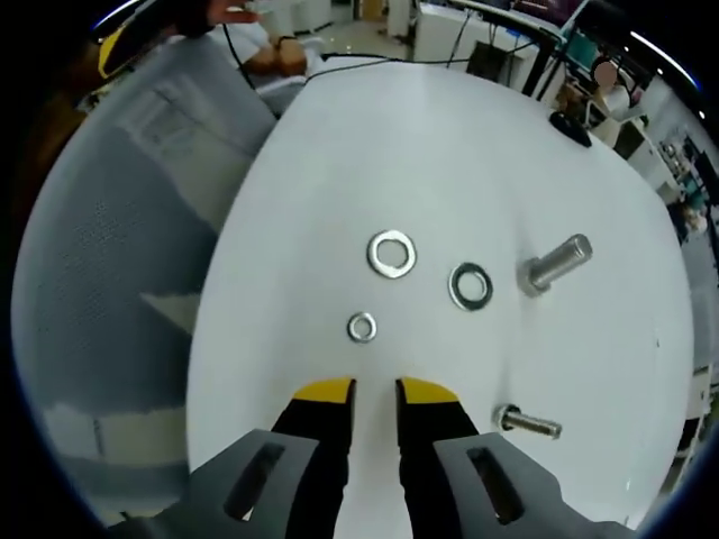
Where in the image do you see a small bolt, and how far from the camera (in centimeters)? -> x=530, y=422, 9.2 cm
